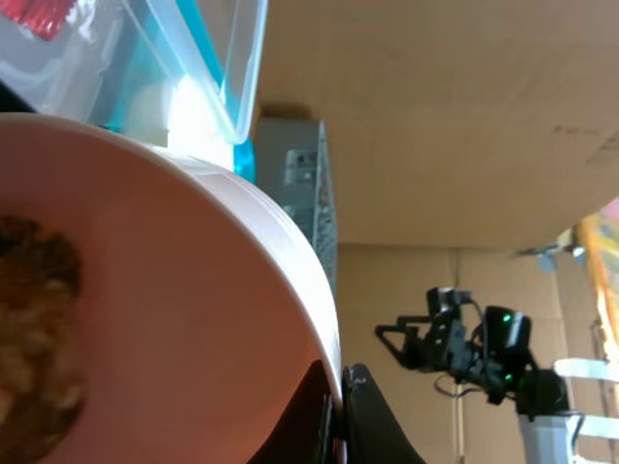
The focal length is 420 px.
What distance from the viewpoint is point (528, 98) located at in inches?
23.99

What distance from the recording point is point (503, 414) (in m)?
1.121

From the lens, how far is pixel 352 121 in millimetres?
707

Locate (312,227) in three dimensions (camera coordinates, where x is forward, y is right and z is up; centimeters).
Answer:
(60.0, 0.5, 0.7)

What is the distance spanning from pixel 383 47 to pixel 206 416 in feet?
1.750

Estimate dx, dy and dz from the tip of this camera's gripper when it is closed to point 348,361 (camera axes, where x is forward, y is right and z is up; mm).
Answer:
(1063, 104, -326)

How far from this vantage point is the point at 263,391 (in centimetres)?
12.6

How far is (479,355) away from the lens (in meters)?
0.594

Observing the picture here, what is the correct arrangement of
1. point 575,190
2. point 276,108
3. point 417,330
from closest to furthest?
point 417,330 < point 276,108 < point 575,190

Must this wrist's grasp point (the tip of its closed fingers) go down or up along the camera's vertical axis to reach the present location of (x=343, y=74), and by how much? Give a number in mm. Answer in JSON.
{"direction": "up", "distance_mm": 264}

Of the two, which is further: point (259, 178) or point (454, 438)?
point (454, 438)

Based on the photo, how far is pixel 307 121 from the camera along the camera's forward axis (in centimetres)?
67.0

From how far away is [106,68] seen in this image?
0.263 m

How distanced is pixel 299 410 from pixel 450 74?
605 mm

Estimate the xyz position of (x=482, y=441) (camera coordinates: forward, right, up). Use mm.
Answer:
(1099, 471, -570)

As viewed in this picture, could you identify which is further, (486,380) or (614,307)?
(614,307)

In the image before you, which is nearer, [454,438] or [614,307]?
[454,438]

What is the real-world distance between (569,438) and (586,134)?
48.1cm

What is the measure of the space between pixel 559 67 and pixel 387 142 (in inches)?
11.58

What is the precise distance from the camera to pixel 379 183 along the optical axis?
2.936 ft

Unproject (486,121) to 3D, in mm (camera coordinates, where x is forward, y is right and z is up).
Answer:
(671, 293, 182)

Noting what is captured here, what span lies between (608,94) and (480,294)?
756 millimetres

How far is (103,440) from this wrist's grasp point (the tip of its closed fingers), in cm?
8.4

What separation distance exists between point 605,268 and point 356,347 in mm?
827

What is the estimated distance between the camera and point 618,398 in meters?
1.115

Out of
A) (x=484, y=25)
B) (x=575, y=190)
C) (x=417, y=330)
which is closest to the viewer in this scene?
(x=484, y=25)

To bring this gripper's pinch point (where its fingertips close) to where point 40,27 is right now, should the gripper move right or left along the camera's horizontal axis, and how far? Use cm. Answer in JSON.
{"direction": "left", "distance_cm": 13.2}
